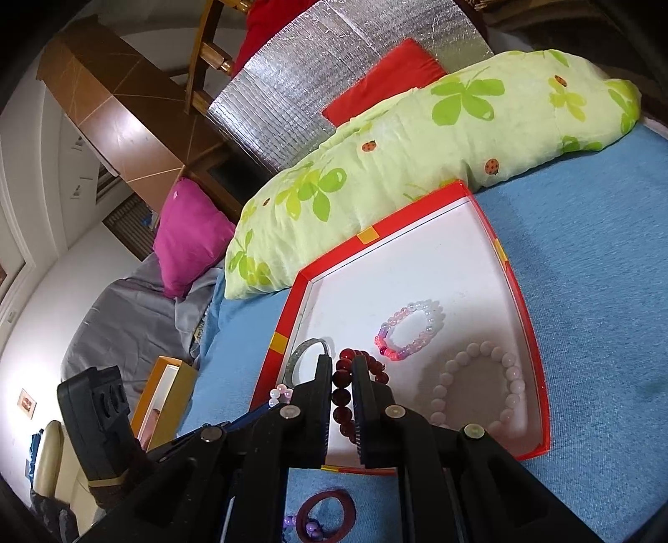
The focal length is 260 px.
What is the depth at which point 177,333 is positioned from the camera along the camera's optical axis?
2.408ft

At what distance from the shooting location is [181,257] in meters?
0.763

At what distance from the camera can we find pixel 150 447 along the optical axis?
390mm

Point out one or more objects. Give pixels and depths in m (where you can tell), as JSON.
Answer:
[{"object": "orange box", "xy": [167, 401], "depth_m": 0.471}, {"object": "dark red bead bracelet", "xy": [342, 393]}, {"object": "white bead bracelet", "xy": [439, 393]}]

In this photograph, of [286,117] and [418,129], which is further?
[286,117]

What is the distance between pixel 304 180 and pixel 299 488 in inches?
14.98

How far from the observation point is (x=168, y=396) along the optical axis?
1.562 ft

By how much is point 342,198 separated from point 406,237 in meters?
0.094

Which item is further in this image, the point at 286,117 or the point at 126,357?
the point at 286,117

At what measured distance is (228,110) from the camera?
74.7 cm

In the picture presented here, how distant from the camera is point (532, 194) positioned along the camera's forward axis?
19.6 cm

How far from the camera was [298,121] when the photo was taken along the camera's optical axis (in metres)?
0.784

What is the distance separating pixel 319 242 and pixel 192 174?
0.768m

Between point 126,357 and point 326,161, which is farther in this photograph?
point 126,357

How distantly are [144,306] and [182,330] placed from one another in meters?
0.236

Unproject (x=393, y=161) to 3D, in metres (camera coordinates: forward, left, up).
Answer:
(0.259, -0.063, 0.151)

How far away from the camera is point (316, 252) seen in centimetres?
36.8

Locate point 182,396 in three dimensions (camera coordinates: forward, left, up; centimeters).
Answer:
(50.3, 37.7, -24.5)
